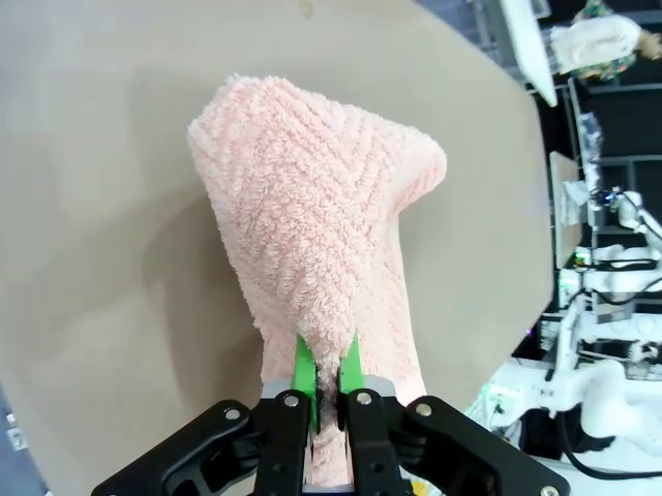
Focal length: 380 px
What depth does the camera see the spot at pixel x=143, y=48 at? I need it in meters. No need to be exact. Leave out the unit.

0.19

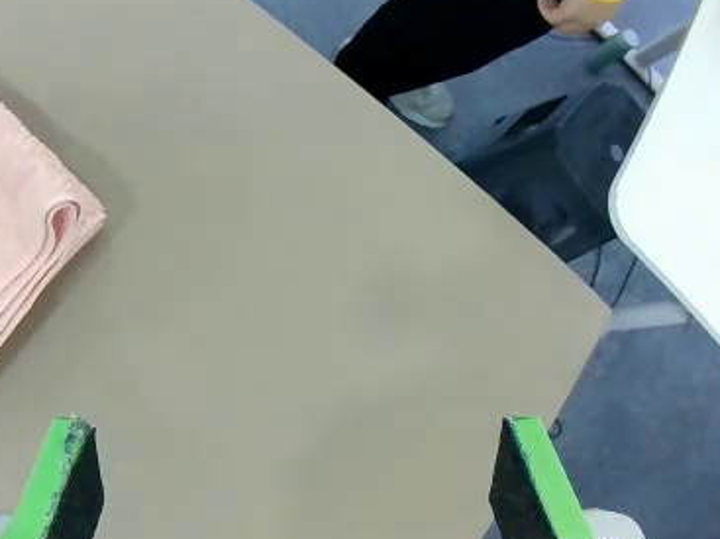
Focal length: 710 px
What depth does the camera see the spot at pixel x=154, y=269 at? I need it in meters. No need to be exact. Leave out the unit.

0.60

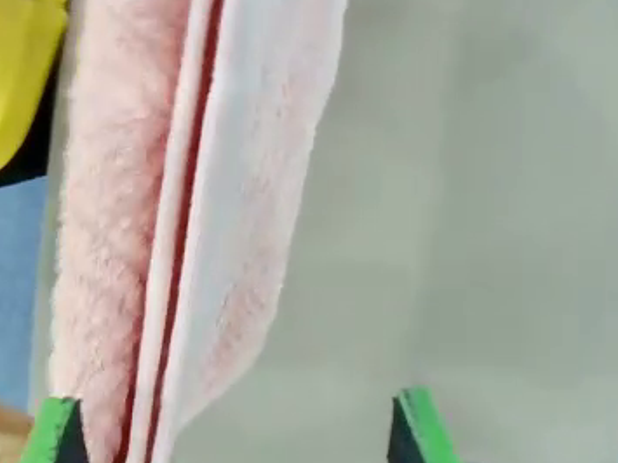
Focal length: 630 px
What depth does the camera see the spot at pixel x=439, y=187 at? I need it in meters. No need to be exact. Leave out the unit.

0.53

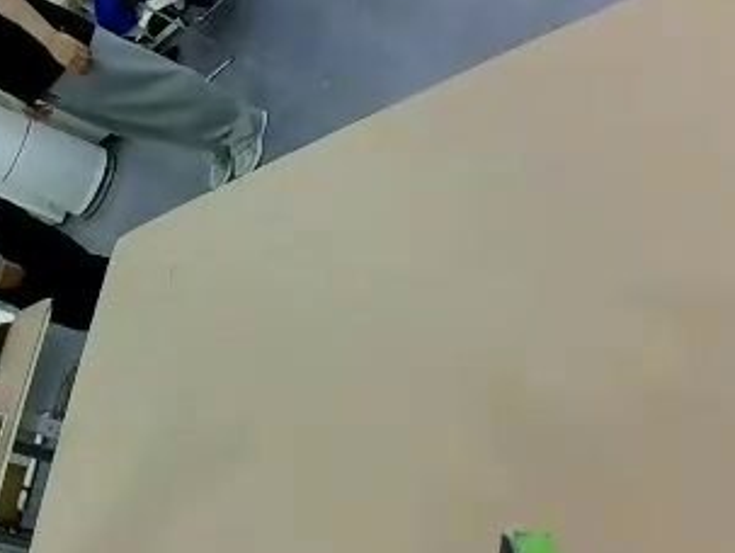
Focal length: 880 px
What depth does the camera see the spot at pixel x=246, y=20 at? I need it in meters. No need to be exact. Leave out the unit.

3.69

